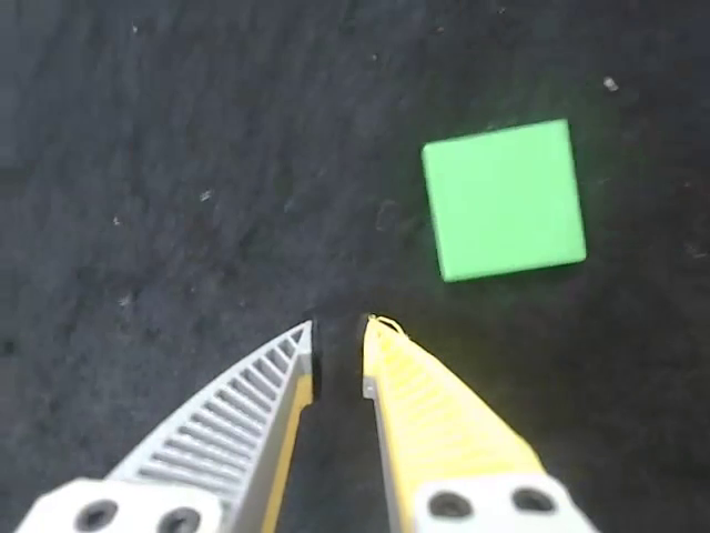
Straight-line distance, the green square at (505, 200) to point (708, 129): 6 centimeters.
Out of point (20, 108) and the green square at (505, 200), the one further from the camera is point (20, 108).
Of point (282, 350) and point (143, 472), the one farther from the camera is point (282, 350).
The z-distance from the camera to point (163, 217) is 14 centimeters.
